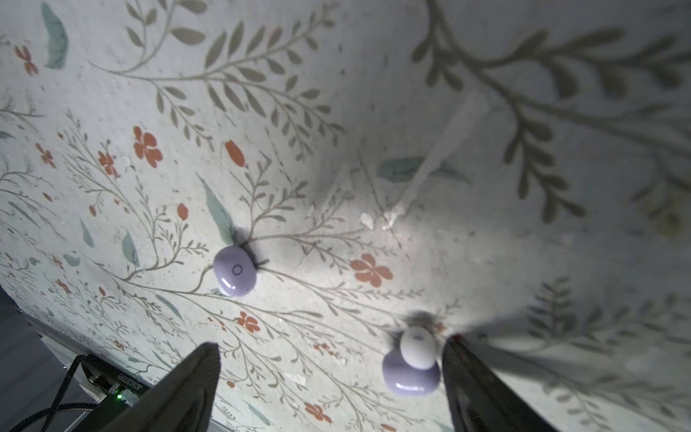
Can you estimate how far the surface at (185,83) is from the surface at (282,315)? -> Roughly 10.1 cm in a straight line.
What's the z-distance of the surface at (616,307) from the camera? -> Its depth is about 7.0 cm.
The surface at (458,378) is how far from the surface at (628,371)? -> I'd say 4.5 cm.
does the camera sit more than 20 cm from the surface at (99,17) -> no
The surface at (282,315) is less than 6 cm from camera, true? -> no
How far off is the surface at (185,83) from whoever took this picture? -> About 8.3 cm from the camera.
quick check: the surface at (236,232) or the surface at (458,378) closer to cam? -> The surface at (458,378) is the nearer one.
How much distance separates the camera from the surface at (628,371)? -> 7.7 cm from the camera.
